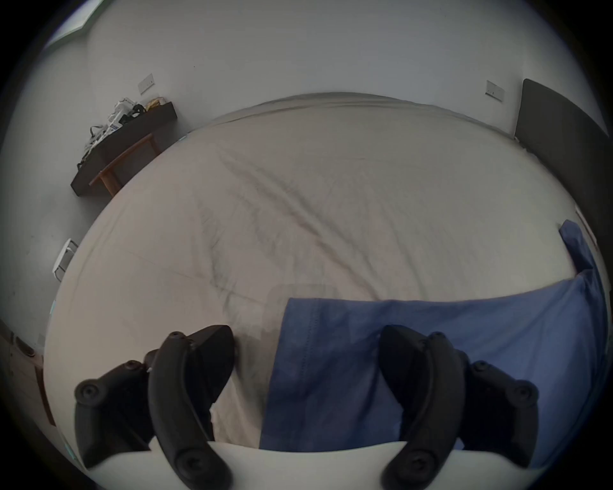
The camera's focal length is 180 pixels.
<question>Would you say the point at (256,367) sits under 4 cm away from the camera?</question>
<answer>Nope</answer>
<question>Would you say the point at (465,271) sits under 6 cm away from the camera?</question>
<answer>Nope</answer>
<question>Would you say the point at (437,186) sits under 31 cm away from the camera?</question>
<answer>Yep</answer>
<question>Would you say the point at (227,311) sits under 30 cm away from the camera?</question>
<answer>Yep</answer>
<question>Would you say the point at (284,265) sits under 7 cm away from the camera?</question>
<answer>Nope</answer>
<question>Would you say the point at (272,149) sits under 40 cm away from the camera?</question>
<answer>Yep</answer>
